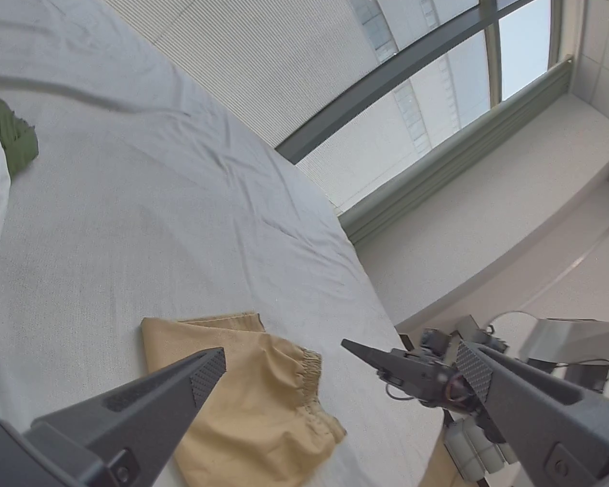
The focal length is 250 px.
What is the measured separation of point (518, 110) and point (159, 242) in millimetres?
2460

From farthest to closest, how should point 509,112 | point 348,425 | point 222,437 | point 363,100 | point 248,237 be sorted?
point 509,112
point 363,100
point 248,237
point 348,425
point 222,437

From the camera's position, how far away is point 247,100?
115.0 cm

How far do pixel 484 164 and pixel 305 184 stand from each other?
1611 millimetres

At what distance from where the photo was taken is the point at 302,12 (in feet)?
2.857

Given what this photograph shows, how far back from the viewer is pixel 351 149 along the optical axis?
150.6 centimetres

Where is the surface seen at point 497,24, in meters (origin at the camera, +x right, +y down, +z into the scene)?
(1.215, -1.426, 0.952)

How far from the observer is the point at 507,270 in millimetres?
1994

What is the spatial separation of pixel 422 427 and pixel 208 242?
86.0 centimetres

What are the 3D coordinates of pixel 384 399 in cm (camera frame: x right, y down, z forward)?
(20.7, 43.3, 60.4)

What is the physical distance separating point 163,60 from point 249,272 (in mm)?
825

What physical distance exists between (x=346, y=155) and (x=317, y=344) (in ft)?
4.266

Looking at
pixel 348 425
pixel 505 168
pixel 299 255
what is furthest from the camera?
pixel 505 168

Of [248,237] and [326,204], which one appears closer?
[248,237]

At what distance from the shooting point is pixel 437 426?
2.501 ft

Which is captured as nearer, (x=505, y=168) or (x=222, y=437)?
(x=222, y=437)

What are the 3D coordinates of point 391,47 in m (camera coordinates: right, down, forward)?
(0.464, -1.108, 1.110)

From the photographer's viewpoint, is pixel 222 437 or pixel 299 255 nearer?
pixel 222 437

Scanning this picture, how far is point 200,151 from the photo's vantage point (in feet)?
1.988

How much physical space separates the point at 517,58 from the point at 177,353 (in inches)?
99.73

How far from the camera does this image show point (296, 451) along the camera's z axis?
0.884 ft

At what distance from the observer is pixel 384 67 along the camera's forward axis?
46.12 inches

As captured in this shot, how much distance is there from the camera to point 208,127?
28.53 inches
